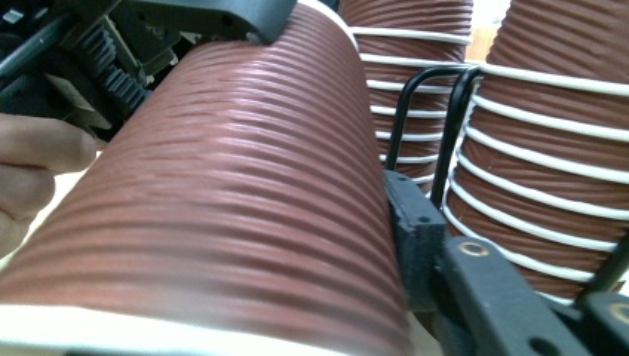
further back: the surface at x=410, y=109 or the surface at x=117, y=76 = the surface at x=410, y=109
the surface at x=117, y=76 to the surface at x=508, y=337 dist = 6 inches
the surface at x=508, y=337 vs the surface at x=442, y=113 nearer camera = the surface at x=508, y=337
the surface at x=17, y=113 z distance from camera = 5 inches
